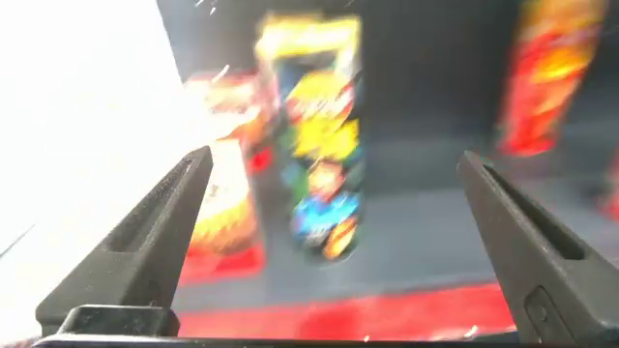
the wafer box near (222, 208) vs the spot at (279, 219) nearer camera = The wafer box near (222, 208)
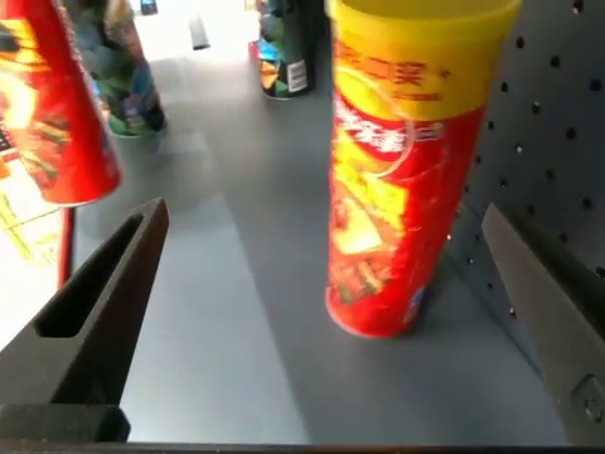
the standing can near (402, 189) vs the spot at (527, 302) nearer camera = The spot at (527, 302)
